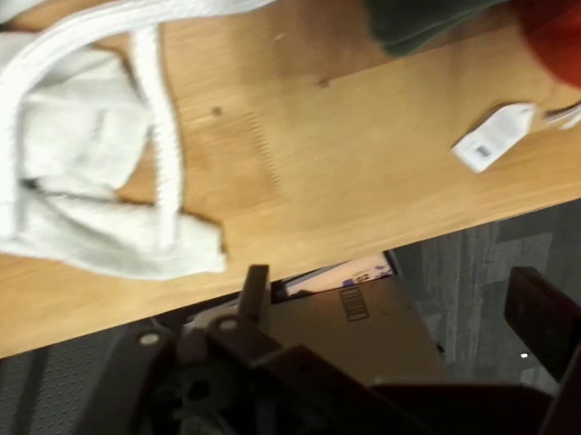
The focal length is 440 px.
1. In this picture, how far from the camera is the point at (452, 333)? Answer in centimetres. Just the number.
166.9
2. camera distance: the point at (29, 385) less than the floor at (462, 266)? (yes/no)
yes
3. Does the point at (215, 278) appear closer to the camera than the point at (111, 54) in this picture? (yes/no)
no
